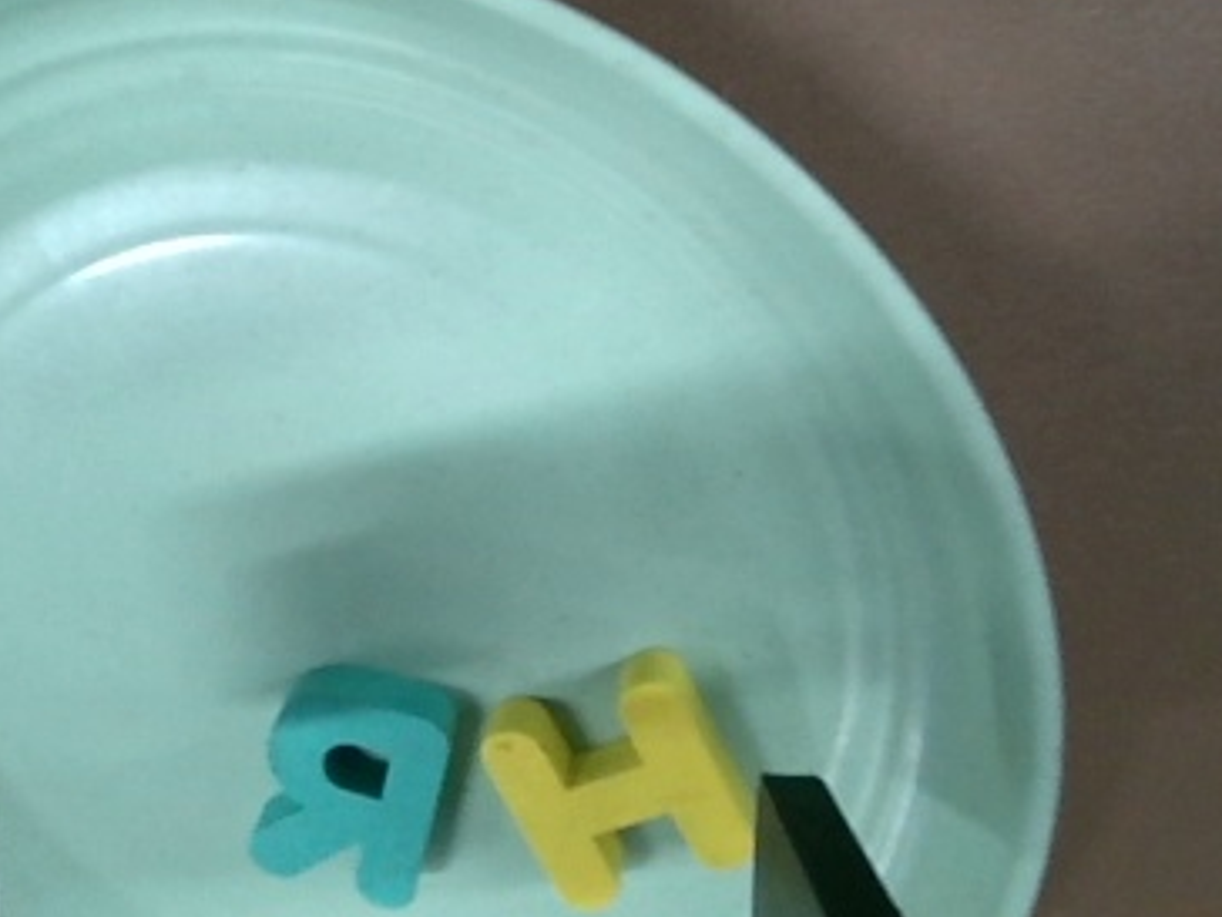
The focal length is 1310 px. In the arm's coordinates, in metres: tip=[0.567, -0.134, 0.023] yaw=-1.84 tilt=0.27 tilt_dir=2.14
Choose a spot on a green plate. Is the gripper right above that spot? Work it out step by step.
Green plate: at (152, 317)
Spot straight below the gripper: (406, 758)
Error right in the image ≈ -0.035 m
Error up in the image ≈ 0.061 m
Image right, in the arm's axes = (cos(yaw), sin(yaw)) = (cos(-1.84), sin(-1.84)) = (-0.266, -0.964)
Image up, in the arm's axes = (-sin(yaw), cos(yaw)) = (0.964, -0.266)
Move = error right × image right + error up × image up = -0.035 × (-0.266, -0.964) + 0.061 × (0.964, -0.266) = (0.068, 0.018) m
Target = tip + move = (0.567, -0.134) + (0.068, 0.018) = (0.635, -0.116) m
Distance to move = √(0.068² + 0.018²) = 0.070 m
Lined up (within 0.02 m)? 0.070 ≥ 0.02, so no
